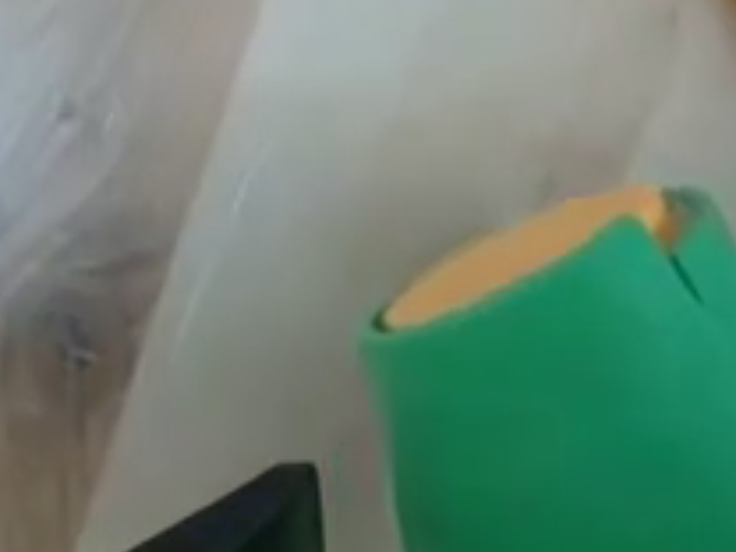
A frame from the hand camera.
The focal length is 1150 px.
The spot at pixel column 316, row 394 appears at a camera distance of 5.0 inches.
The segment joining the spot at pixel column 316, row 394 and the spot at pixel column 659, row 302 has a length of 1.8 inches.
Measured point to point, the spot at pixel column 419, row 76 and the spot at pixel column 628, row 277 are 1.6 inches apart.
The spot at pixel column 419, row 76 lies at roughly 4.9 inches from the camera.
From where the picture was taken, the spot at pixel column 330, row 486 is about 5.0 inches away.
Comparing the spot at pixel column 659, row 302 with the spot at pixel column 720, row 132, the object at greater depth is the spot at pixel column 720, row 132.
